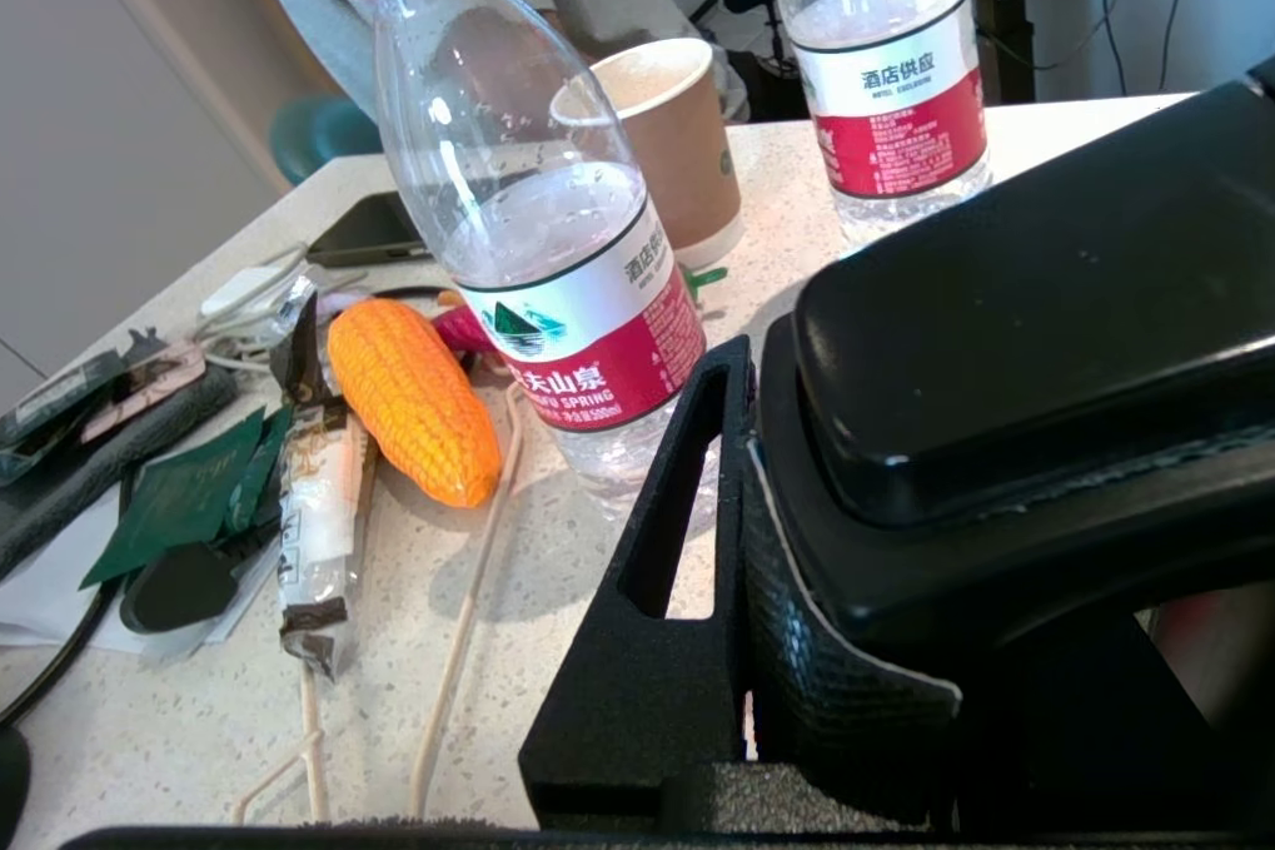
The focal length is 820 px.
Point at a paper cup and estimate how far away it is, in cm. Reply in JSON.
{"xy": [656, 78], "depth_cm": 39.6}
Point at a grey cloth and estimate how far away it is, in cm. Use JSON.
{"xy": [612, 3], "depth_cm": 78.3}
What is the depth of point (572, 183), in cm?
21.3
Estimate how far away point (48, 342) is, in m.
1.349
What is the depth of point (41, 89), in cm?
133.0
